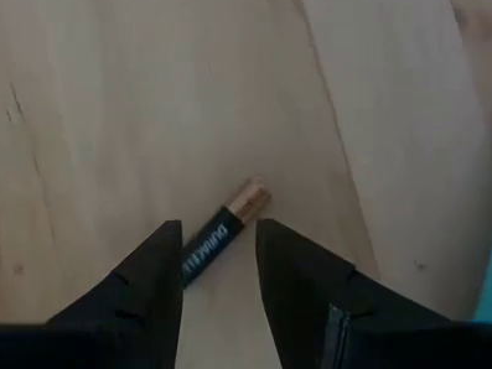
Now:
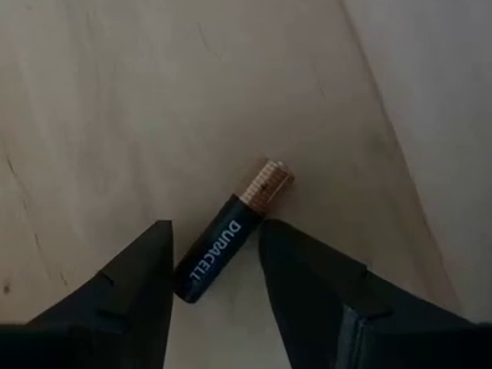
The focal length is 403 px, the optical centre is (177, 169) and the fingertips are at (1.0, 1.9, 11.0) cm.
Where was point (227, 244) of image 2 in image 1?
[215, 244]
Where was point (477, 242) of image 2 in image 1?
[406, 261]
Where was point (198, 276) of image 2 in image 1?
[189, 268]
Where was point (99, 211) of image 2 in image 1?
[109, 210]
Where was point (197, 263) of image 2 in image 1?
[189, 256]
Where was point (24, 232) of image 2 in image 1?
[41, 223]
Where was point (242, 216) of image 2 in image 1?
[229, 222]
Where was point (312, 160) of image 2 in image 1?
[286, 185]
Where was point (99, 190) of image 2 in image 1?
[110, 192]
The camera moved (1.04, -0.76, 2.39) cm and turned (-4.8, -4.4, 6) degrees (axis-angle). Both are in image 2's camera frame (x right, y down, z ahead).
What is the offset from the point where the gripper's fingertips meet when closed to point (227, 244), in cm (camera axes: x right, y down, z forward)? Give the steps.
In image 1: (215, 244)
Lens distortion: small
Corrected for the turn = (215, 244) rotated by (4.8, 4.4, -6) degrees = (252, 204)
Shift in y = 204 − 244 = -40 px
Pixels from centre = 204 − 169 = 35 px
Depth = (focal length × move down − pixels from centre × move ahead) / shift = (403 × (-0.76) − 35 × 2.39) / (-40) = (-306.28 − 83.65) / (-40) = -389.93 / (-40) = 9.7 cm
Right of the camera = (x − centre x) × depth / focal length = (227 − 177) × 9.7 / 403 = 1.2 cm
Down from the camera = (y − centre y) × depth / focal length = (244 − 169) × 9.7 / 403 = 1.8 cm
From the fingertips = (right, down, depth) − fingertips = (1.2, 1.8, 9.7) − (1.0, 1.9, 11.0) = (0.2, -0.1, -1.3) cm
Would the fingertips close on that exact spot? yes
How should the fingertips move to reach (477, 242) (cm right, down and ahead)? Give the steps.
In image 1: (406, 261)
Lens distortion: small
Corrected for the turn = (406, 261) rotated by (4.8, 4.4, -6) degrees = (452, 203)
Shift in y = 203 − 242 = -39 px
Pixels from centre = 203 − 169 = 34 px
Depth = (focal length × move down − pixels from centre × move ahead) / shift = (403 × (-0.76) − 34 × 2.39) / (-39) = (-306.28 − 81.26) / (-39) = -387.54 / (-39) = 9.9 cm
Right of the camera = (x − centre x) × depth / focal length = (477 − 177) × 9.9 / 403 = 7.4 cm
Down from the camera = (y − centre y) × depth / focal length = (242 − 169) × 9.9 / 403 = 1.8 cm
From the fingertips = (right, down, depth) − fingertips = (7.4, 1.8, 9.9) − (1.0, 1.9, 11.0) = (6.4, -0.1, -1.1) cm
Would the fingertips close on that exact spot? no
